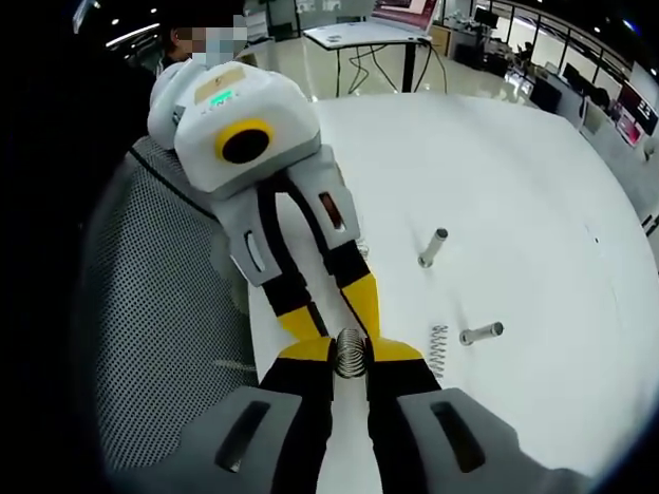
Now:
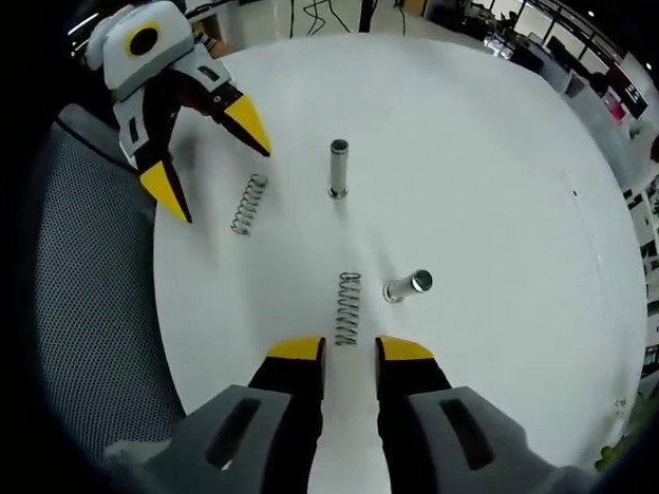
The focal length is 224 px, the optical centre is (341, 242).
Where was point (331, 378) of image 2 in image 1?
hidden
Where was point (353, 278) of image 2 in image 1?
[442, 329]
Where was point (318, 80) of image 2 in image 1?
[386, 149]
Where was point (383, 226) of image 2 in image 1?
[459, 288]
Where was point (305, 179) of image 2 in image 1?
[397, 251]
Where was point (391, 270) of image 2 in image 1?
[464, 319]
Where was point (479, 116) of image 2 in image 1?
[517, 178]
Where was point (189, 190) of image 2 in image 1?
[286, 252]
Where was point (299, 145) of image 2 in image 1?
[386, 218]
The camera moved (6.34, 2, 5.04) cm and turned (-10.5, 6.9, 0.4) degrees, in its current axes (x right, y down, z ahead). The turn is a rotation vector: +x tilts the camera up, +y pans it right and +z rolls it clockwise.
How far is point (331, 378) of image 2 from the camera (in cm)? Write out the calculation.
In image 1: hidden, so can't triangulate
Depth by eye ≈ 13.6 cm
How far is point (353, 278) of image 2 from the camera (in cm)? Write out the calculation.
In image 1: (442, 329)
Lens distortion: too large to triangulate
Depth by eye ≈ 16.2 cm
